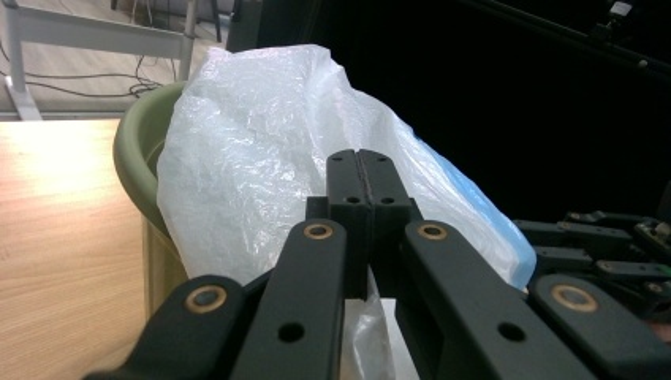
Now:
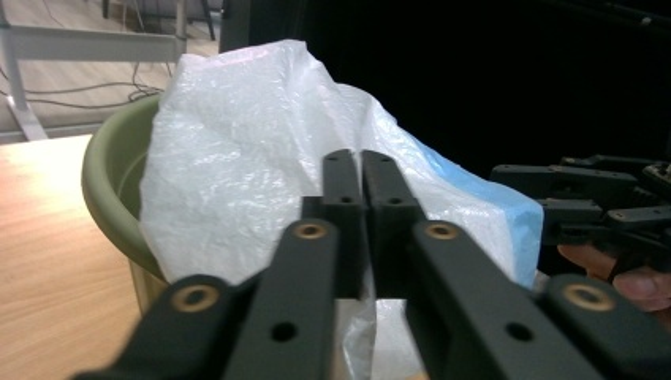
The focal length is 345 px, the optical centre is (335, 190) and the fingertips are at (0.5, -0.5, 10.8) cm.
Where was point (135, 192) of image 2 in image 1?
[154, 167]
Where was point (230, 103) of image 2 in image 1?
[249, 93]
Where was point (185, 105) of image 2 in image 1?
[206, 91]
